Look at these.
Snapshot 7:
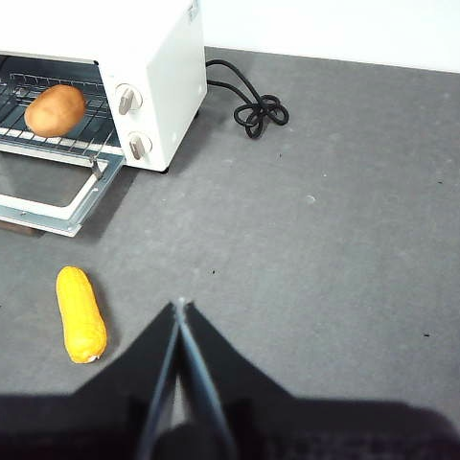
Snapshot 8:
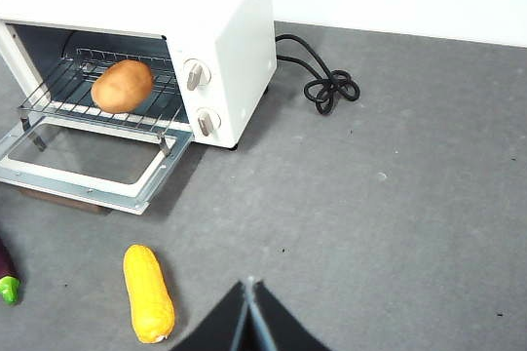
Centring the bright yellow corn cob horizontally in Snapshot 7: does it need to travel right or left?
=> Right.
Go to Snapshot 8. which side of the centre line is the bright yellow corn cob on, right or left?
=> Left.
